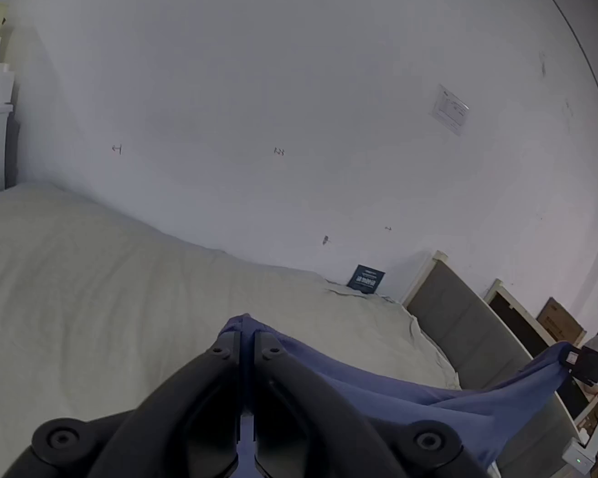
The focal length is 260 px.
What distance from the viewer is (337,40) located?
0.80 metres

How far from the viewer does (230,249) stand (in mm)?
1101

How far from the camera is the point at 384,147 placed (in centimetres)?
102.2

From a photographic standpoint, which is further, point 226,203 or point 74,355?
point 226,203

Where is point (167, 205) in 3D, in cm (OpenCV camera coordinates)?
(-54.3, -13.8, 96.7)

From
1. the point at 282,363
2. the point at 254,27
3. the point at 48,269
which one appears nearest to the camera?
the point at 282,363

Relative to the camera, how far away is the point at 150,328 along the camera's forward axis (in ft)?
1.78

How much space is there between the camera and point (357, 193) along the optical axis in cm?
109.1

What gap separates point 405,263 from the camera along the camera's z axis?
4.292 ft

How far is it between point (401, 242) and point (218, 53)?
116.1cm

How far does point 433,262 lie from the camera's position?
124.6cm

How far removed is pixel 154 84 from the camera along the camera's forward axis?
2.456 ft

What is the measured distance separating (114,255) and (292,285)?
68.6cm

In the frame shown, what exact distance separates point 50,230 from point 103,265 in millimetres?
264

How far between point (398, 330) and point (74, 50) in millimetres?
1844

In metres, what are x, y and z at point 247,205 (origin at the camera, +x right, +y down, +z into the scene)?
(-0.207, -0.136, 1.031)

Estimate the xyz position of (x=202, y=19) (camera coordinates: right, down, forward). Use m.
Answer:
(-0.315, -0.814, 0.675)

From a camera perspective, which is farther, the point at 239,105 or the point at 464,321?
the point at 464,321

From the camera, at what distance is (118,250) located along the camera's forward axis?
0.71m

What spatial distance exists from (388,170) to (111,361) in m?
1.17

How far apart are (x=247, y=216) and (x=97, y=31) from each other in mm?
1051

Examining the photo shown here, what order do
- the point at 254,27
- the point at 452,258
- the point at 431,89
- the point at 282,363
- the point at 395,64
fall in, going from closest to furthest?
1. the point at 282,363
2. the point at 254,27
3. the point at 395,64
4. the point at 431,89
5. the point at 452,258
